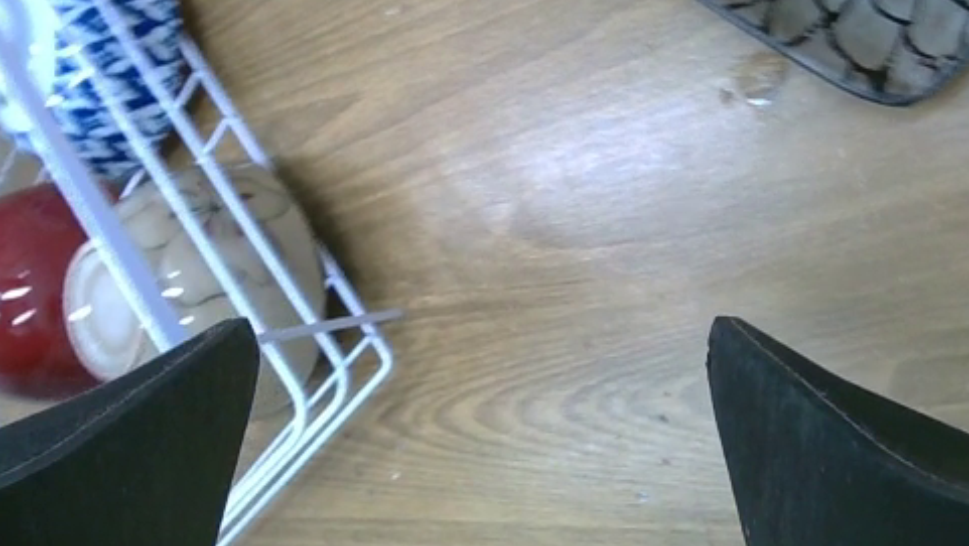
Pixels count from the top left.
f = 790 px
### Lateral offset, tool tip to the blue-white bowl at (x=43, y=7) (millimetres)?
190 mm to the left

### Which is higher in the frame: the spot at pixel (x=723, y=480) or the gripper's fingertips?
the gripper's fingertips

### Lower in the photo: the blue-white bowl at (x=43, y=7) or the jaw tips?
the jaw tips

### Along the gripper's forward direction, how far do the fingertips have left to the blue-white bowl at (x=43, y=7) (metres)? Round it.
0.21 m

